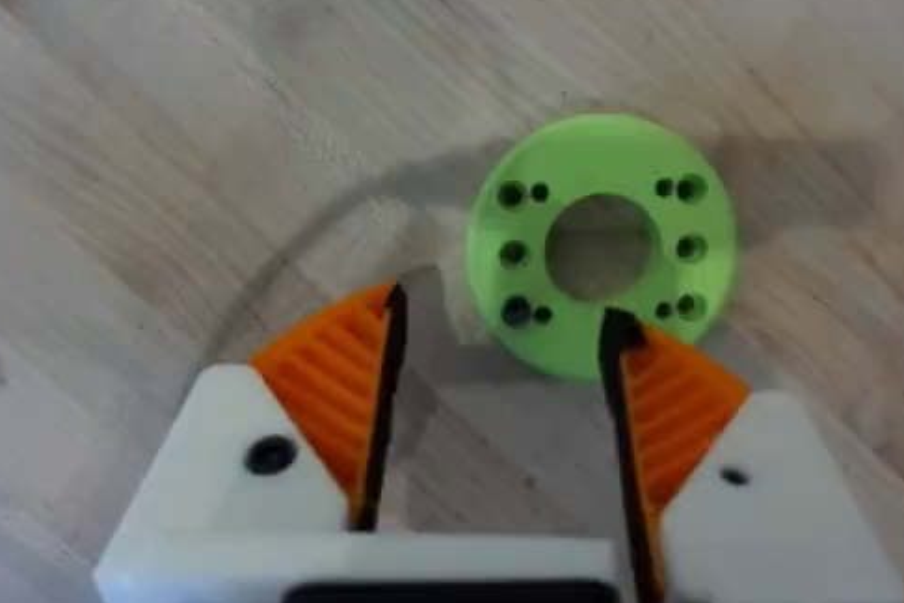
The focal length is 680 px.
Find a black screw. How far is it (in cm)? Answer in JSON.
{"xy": [272, 453], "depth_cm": 14.8}
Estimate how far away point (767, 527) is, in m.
0.13
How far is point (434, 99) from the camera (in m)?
0.23
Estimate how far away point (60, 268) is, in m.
0.24
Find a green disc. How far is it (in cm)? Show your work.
Position in the image: (599, 153)
Edge pixels: (472, 288), (727, 193)
Apparent size = sqrt((727 - 472)^2 + (288 - 193)^2) = 272 px
Actual size: about 8.7 cm
Depth = focal length * actual size / apparent size = 680 * 8.7 / 272 = 21.7 cm
